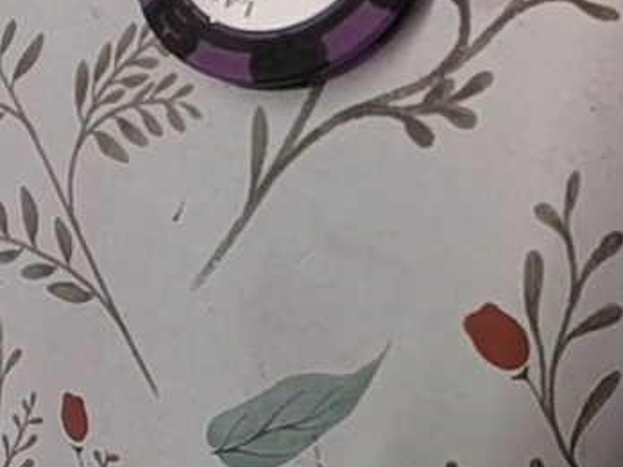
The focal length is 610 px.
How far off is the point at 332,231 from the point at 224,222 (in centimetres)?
1.6

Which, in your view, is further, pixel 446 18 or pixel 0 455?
pixel 0 455

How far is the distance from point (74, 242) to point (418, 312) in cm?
5.4

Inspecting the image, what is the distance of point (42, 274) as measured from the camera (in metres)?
0.094

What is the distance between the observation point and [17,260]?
0.095 m

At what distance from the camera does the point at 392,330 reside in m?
0.084

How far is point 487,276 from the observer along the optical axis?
0.081 meters

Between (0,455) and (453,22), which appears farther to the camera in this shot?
(0,455)

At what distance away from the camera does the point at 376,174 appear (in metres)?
0.082

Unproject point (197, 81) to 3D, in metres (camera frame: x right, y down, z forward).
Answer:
(-0.017, -0.022, 0.086)

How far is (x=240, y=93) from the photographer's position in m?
0.085

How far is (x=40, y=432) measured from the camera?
0.098 metres

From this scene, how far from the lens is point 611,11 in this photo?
0.074 metres

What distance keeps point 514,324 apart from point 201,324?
0.149 feet

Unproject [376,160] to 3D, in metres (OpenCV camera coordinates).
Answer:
(0.009, -0.010, 0.082)

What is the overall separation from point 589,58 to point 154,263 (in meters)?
0.069

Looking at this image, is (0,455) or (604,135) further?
(0,455)

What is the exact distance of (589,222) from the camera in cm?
7.7

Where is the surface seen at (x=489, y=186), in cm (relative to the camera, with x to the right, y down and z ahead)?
(2.4, -0.6, 8.0)

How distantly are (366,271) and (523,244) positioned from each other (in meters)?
0.022

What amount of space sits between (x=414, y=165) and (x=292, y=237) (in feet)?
0.064
